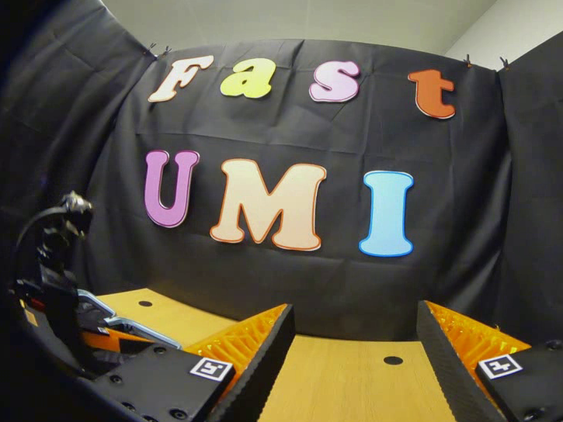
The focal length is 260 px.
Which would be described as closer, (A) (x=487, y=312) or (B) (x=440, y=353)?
(B) (x=440, y=353)

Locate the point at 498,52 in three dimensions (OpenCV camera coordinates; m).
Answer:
(1.268, -1.184, 0.809)

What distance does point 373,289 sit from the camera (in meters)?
0.725

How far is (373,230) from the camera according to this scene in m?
0.747

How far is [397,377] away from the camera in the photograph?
482 millimetres

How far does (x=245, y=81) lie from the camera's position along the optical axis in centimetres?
95.2

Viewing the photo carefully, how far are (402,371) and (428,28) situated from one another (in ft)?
9.386

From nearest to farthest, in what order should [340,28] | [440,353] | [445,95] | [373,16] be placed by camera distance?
[440,353] → [445,95] → [373,16] → [340,28]

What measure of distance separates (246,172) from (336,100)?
45.8 centimetres

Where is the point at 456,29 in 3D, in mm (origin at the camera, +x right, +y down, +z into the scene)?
(1444, -1982, 1291)

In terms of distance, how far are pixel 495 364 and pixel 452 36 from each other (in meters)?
2.830

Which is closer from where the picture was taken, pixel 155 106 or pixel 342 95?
pixel 342 95

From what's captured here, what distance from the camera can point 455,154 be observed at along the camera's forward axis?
28.30 inches

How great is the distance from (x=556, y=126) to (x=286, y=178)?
1008 mm

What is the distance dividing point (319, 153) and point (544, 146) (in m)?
0.839

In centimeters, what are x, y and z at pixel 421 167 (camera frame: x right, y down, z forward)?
(47.3, -17.2, 74.6)

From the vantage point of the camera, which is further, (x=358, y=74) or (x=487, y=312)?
(x=358, y=74)

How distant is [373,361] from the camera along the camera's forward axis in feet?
1.945

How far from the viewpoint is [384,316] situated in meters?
0.711

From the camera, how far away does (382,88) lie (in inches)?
32.55

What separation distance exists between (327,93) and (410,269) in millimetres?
800

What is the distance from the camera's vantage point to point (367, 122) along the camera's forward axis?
81.9 cm

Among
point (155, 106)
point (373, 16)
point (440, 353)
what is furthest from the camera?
point (373, 16)
